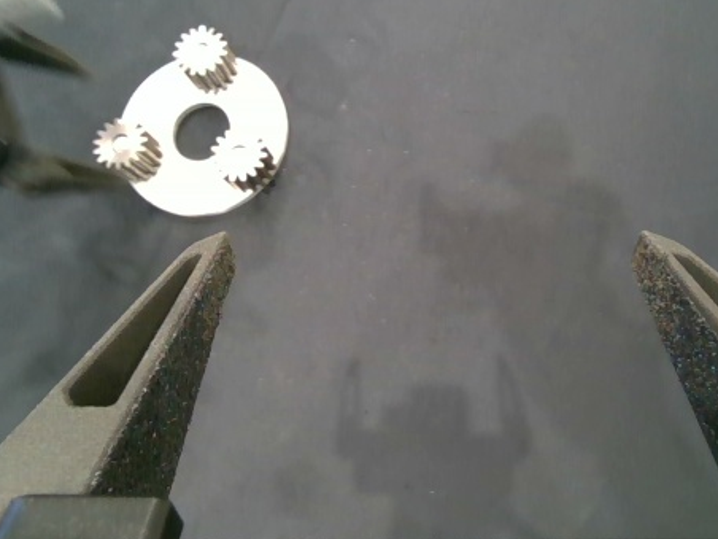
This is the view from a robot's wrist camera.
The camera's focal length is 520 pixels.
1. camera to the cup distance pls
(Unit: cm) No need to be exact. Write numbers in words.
not visible
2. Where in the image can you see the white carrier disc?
x=207, y=137
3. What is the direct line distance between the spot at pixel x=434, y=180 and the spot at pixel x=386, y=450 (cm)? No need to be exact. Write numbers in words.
twenty centimetres
